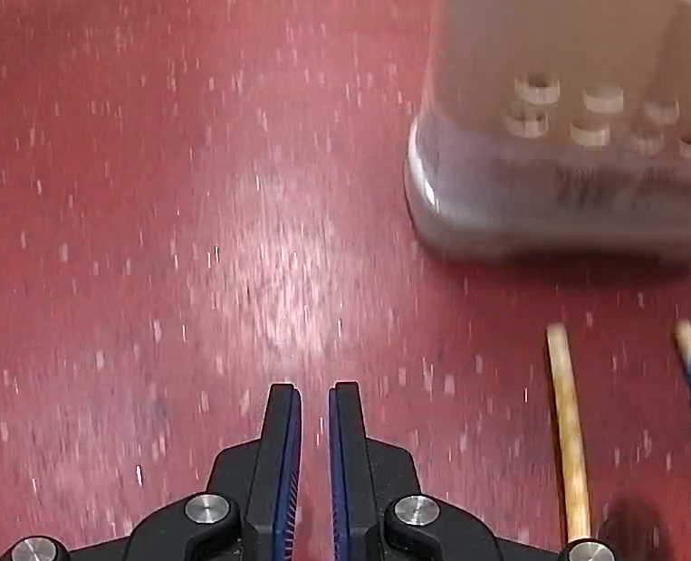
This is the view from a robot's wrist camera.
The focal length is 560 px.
The spot at x=660, y=333 is how far from the camera in inches? A rough figure will do. Just the number.
Answer: 8
Which has more distance from the camera: the spot at x=121, y=474 or the spot at x=271, y=299?
Answer: spot at x=271, y=299
Can you see whether the spot at x=478, y=271 or the spot at x=52, y=55 is farther from the camera?
Answer: spot at x=52, y=55
Is the spot at x=385, y=289 more distant from the camera than 14 in? Write 1 for yes and 0 for no.
Answer: 0
Depth estimate for the spot at x=41, y=310, please. In inches, please. A rough figure will do. Just the number.
Answer: 8
